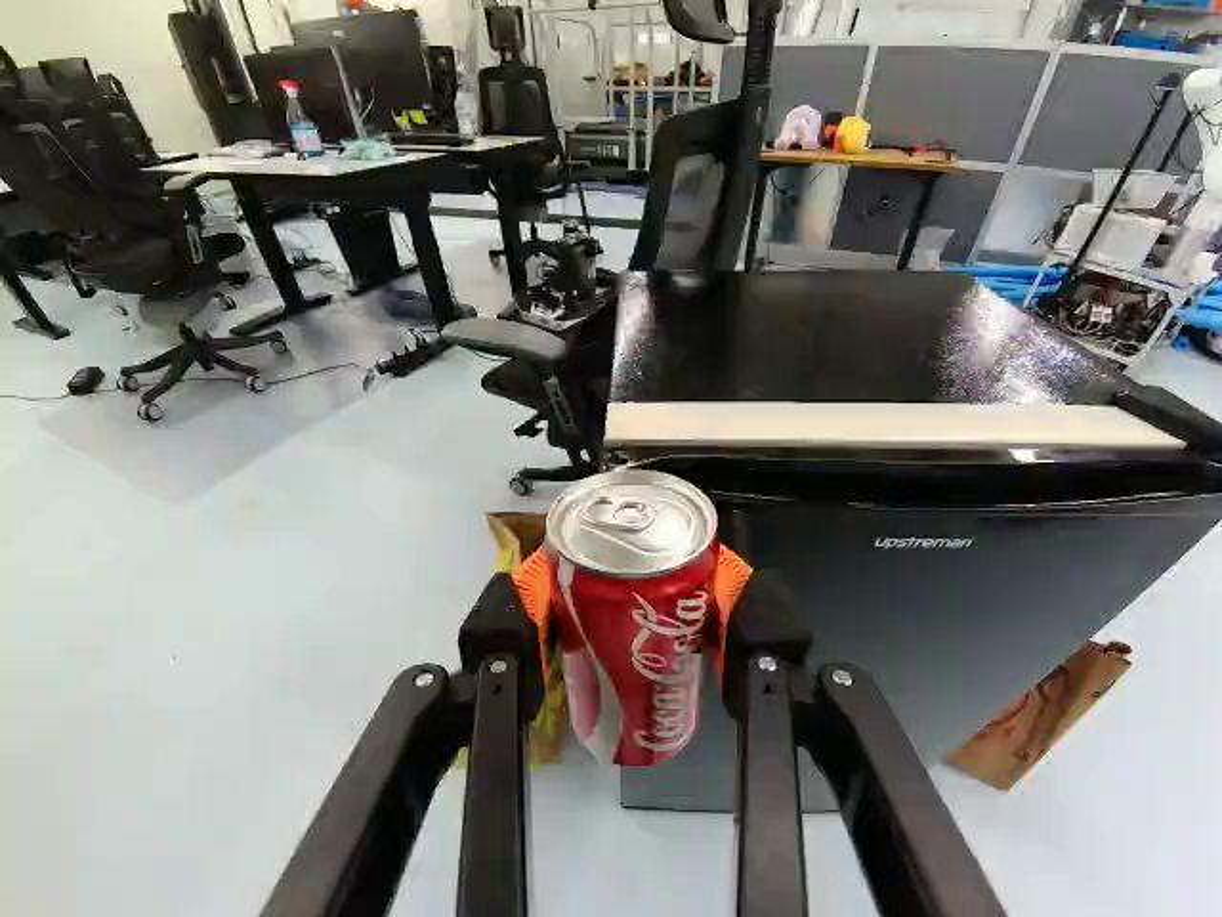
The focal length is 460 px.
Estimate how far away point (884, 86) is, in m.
2.404
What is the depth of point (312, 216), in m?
4.288
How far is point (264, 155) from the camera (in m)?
1.764
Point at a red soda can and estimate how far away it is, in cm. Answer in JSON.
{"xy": [631, 530], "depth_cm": 14.4}
